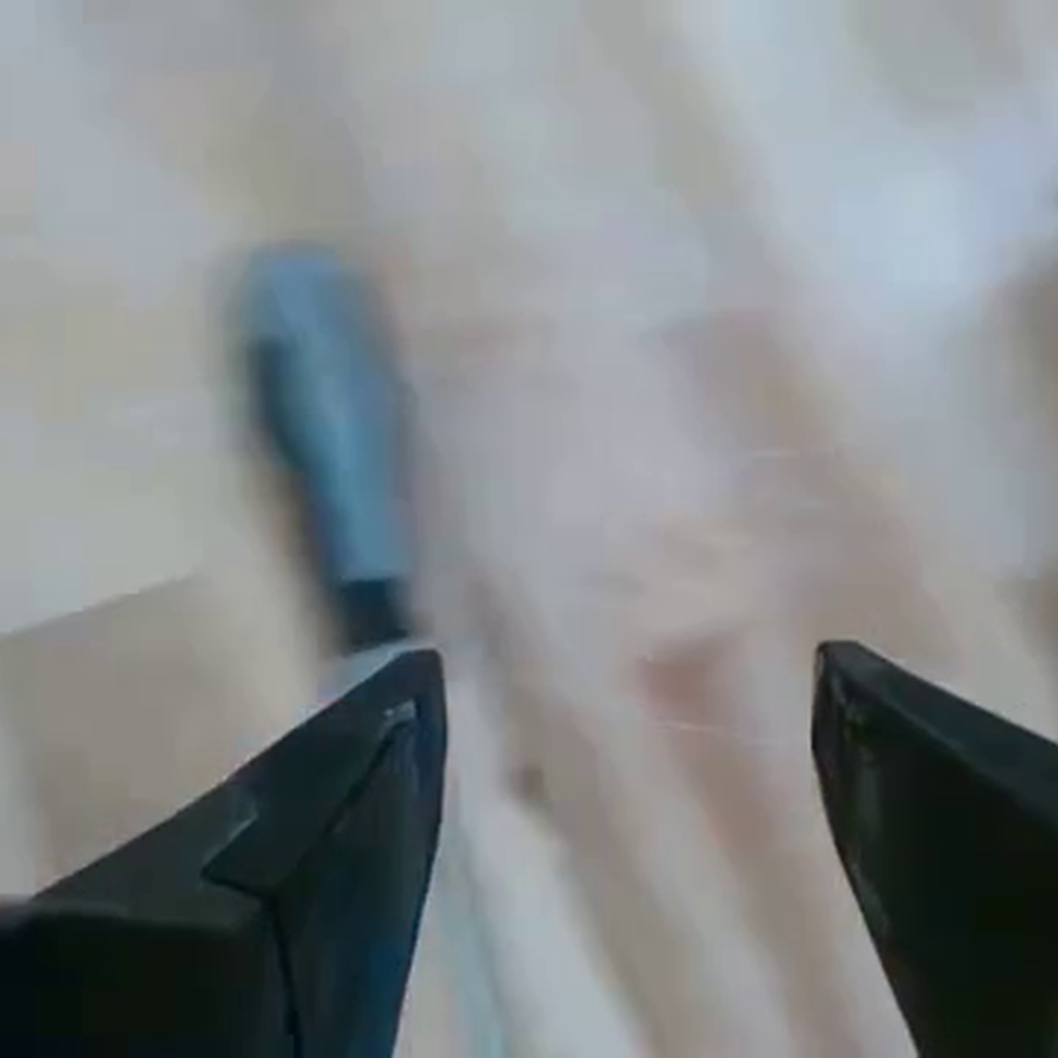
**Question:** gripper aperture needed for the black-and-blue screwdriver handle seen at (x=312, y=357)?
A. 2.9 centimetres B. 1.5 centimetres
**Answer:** A

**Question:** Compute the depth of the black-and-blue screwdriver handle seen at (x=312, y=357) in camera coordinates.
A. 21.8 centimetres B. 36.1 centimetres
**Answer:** A

